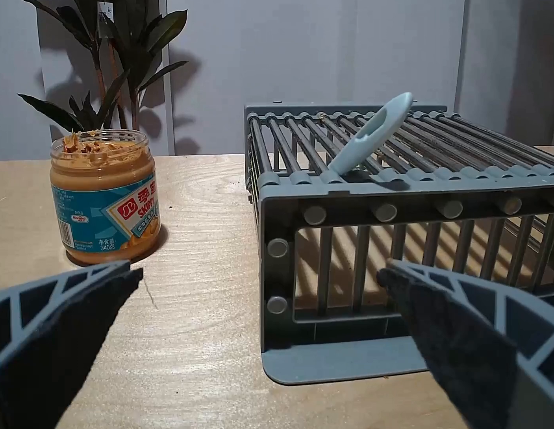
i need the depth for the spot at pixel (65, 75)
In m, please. 1.416m
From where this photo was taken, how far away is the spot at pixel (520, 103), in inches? 76.0in
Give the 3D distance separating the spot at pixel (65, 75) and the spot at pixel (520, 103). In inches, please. 88.2in
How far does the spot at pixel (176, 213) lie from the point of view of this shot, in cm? 35.6cm
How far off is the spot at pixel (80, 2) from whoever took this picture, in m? 1.132m
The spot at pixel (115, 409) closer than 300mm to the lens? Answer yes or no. Yes
